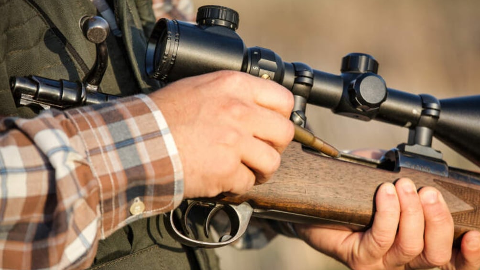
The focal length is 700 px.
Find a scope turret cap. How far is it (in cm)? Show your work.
Pixel: (218, 16)
Endpoints: (197, 13), (238, 19)
Size in the image = sqrt((238 - 197)**2 + (19 - 13)**2) = 41 px
True size ~ 3.0 cm
Depth = focal length * true size / size in the image = 700 * 3.0 / 41 = 51.2 cm
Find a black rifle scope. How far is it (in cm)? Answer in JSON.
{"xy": [366, 97], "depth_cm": 55.2}
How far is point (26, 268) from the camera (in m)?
0.40
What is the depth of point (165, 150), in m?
0.42
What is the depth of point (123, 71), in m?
0.54
